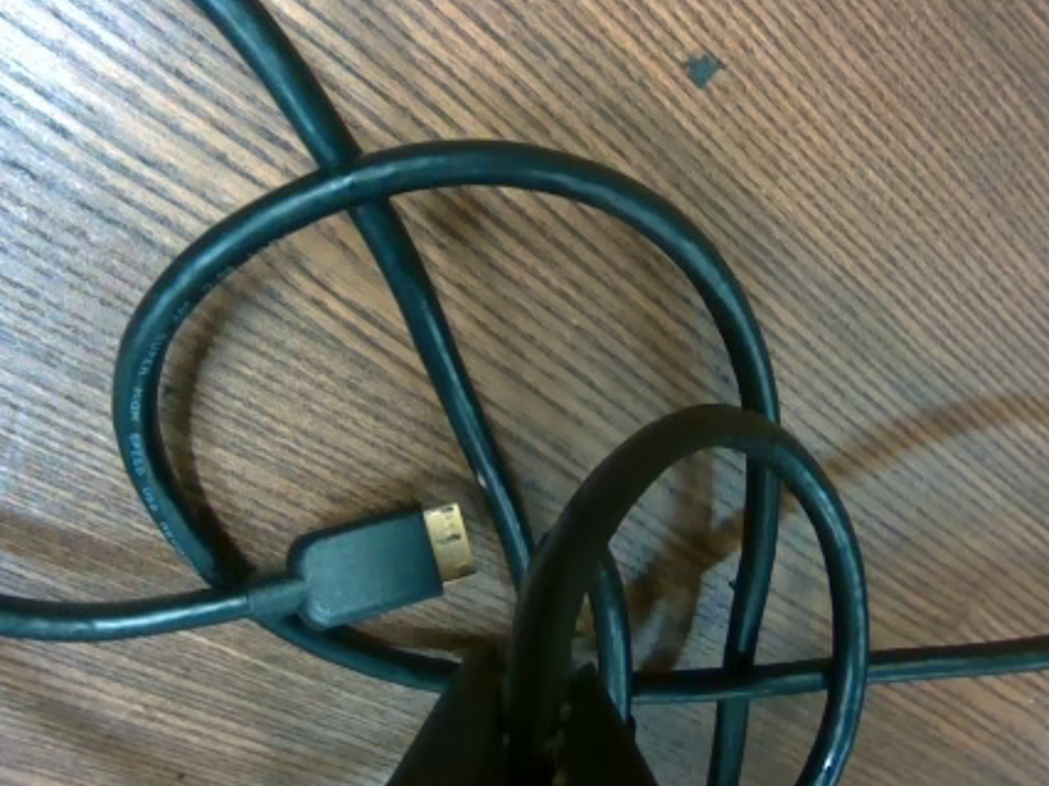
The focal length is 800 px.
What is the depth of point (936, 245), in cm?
14.2
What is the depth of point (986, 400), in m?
0.156
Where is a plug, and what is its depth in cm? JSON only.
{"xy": [375, 565], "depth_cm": 12.4}
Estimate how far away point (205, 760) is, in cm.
13.9
